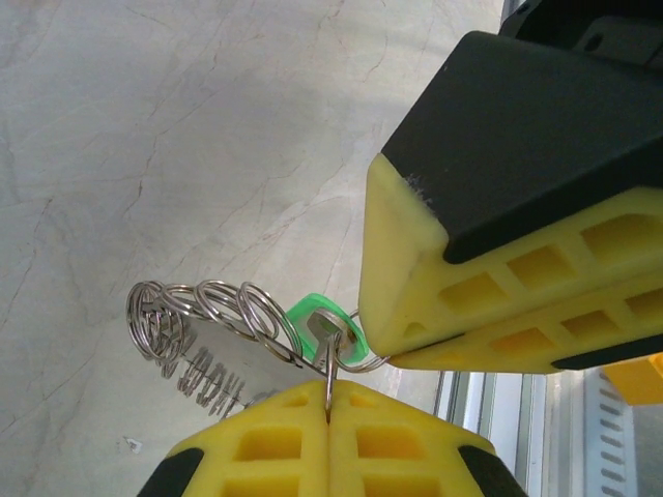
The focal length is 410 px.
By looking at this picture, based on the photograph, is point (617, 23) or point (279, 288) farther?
point (279, 288)

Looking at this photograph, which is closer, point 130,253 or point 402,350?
point 402,350

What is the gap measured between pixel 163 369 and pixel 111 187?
5.27 inches

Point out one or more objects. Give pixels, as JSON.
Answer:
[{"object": "key", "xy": [326, 331]}, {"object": "ring", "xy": [200, 308]}]

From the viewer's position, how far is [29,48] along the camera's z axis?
0.300m

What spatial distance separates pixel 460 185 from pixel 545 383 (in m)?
0.286

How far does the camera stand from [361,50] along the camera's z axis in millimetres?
389

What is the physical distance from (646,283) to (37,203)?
0.996 ft

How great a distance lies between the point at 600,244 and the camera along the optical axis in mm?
61

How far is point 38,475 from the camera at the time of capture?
0.201 metres

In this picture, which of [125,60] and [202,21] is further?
[202,21]

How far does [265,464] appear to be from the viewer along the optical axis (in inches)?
2.34

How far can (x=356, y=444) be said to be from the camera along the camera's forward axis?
6.5 centimetres

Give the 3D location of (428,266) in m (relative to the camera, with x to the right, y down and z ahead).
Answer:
(0.016, 0.003, 0.063)

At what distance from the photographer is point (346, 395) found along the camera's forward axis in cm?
8.1

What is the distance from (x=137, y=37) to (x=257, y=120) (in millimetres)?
122

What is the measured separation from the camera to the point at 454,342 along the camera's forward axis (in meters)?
0.079

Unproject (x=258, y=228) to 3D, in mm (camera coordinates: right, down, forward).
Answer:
(-47, -15, 285)
